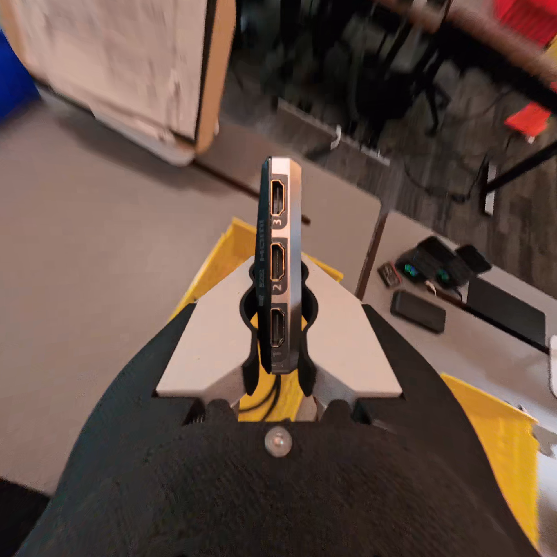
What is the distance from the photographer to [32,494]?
0.361 m

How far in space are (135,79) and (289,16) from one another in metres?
1.814

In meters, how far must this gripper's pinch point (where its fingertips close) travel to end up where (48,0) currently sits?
0.522

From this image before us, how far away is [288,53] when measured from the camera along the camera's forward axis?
5.596 feet

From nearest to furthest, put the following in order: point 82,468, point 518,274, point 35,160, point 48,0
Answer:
point 82,468 < point 48,0 < point 35,160 < point 518,274

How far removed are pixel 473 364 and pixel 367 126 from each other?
70.82 inches

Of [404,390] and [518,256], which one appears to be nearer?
[404,390]

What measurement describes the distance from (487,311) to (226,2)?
0.801m

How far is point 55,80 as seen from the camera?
14.82 inches

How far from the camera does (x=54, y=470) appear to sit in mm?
324

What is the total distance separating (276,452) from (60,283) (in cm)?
49.8

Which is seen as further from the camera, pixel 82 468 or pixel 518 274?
pixel 518 274

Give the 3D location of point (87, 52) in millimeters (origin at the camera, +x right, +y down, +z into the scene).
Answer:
(-289, -342, 353)

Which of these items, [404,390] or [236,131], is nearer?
[404,390]

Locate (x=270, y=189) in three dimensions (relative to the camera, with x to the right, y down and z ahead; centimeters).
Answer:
(-0.3, -3.8, 10.0)

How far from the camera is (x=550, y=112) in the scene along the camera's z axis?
1.172 meters

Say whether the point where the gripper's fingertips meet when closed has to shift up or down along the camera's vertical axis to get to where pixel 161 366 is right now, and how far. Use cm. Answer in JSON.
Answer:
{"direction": "down", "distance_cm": 4.0}

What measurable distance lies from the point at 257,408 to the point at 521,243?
240.9 cm

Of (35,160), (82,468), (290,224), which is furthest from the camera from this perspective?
(35,160)

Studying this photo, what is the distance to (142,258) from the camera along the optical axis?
0.433m

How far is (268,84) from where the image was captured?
5.390 feet

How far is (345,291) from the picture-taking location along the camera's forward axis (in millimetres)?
101

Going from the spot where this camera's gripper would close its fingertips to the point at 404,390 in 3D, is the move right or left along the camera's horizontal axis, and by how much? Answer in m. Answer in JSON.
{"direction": "right", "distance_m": 0.034}

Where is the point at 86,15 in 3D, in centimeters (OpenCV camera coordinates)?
(-27.0, -36.9, 32.8)

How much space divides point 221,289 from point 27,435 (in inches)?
17.85

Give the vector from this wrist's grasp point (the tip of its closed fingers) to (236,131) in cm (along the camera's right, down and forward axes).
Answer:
(-10.3, -34.6, 41.9)

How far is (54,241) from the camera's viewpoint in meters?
0.407
